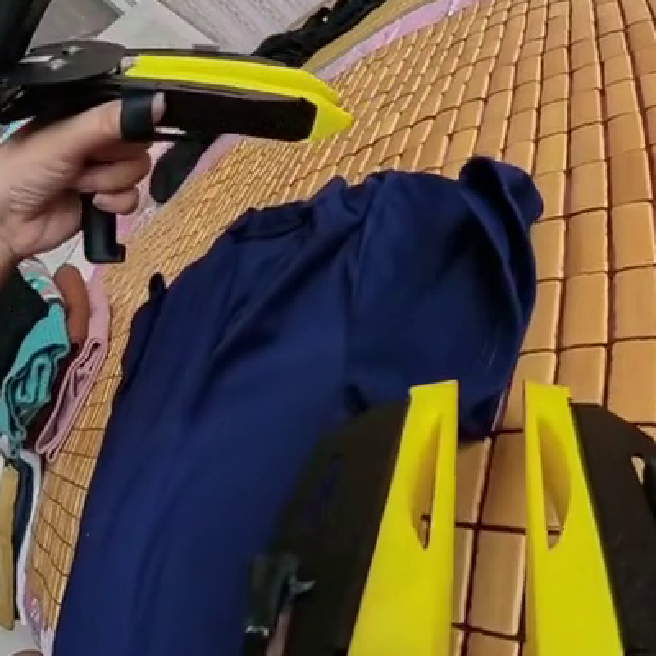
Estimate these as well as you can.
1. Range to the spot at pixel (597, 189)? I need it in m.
0.207 meters.
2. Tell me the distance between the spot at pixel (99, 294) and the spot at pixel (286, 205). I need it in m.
0.666 meters.
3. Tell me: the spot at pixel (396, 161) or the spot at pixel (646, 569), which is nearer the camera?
The spot at pixel (646, 569).
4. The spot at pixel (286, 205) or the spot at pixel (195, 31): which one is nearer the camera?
The spot at pixel (286, 205).
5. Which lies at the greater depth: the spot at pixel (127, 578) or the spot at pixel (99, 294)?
The spot at pixel (99, 294).
